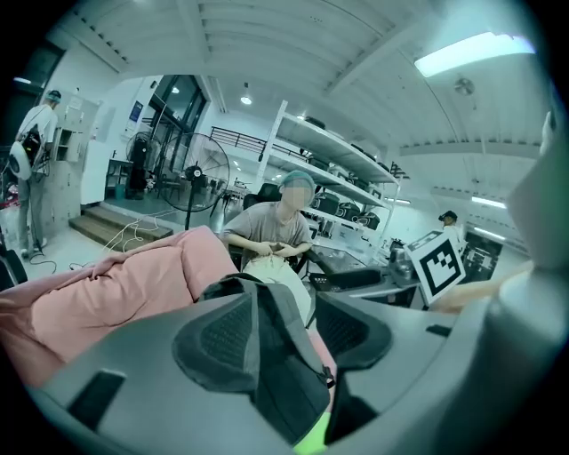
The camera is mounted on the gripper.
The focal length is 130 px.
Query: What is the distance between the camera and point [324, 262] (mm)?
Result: It's about 1080 mm away.
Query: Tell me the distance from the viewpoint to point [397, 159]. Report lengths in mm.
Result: I'd say 2221 mm.
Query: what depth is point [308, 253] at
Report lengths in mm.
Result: Depth: 1069 mm.
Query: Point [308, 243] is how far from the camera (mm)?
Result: Around 1083 mm.
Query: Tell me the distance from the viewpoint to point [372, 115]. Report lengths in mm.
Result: I'd estimate 1641 mm.
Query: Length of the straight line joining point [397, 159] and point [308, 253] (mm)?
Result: 3059 mm or so.
